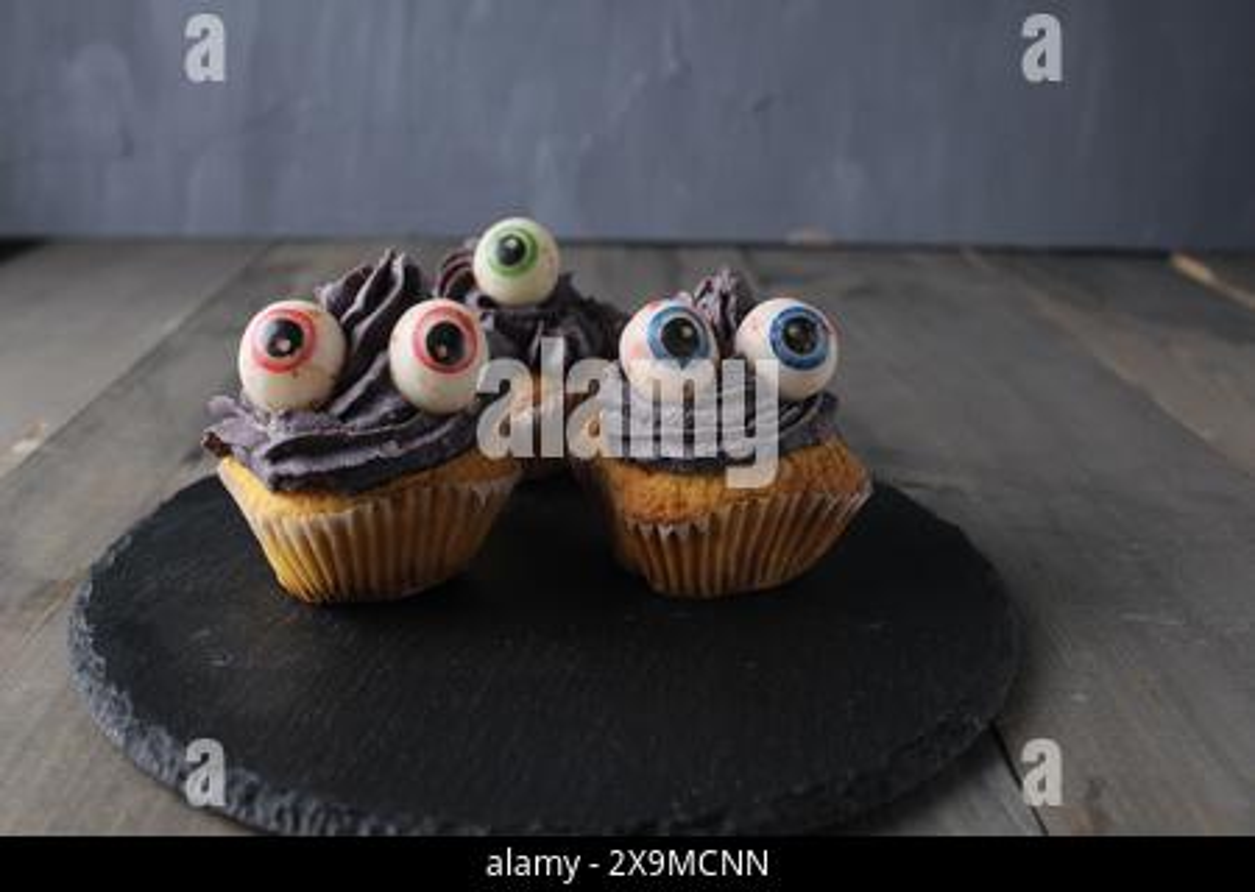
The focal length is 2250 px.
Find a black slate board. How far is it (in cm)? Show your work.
Pixel: (548, 681)
Edge pixels: (79, 673), (1008, 681)
Apparent span = sqrt((1008 - 79)^2 + (681 - 673)^2) = 929 px
Physical span: about 21.2 cm
Depth = focal length * physical span / apparent span = 2250 * 21.2 / 929 = 51.3 cm
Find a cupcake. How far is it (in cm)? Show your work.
Pixel: (361, 436)
Edge pixels: (358, 268), (363, 600)
Apparent span = sqrt((363 - 358)^2 + (600 - 268)^2) = 332 px
Physical span: about 7.9 cm
Depth = focal length * physical span / apparent span = 2250 * 7.9 / 332 = 53.5 cm
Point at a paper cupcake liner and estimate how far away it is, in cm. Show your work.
Pixel: (375, 539)
Edge pixels: (263, 550), (495, 519)
Apparent span = sqrt((495 - 263)^2 + (550 - 519)^2) = 234 px
Physical span: about 5.7 cm
Depth = focal length * physical span / apparent span = 2250 * 5.7 / 234 = 54.8 cm
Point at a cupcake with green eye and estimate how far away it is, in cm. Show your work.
Pixel: (531, 308)
Edge pixels: (481, 235), (573, 402)
Apparent span = sqrt((573 - 481)^2 + (402 - 235)^2) = 191 px
Physical span: about 5.4 cm
Depth = focal length * physical span / apparent span = 2250 * 5.4 / 191 = 63.6 cm
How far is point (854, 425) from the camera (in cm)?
73.5
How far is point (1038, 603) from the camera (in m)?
0.575
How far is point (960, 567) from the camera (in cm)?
57.5
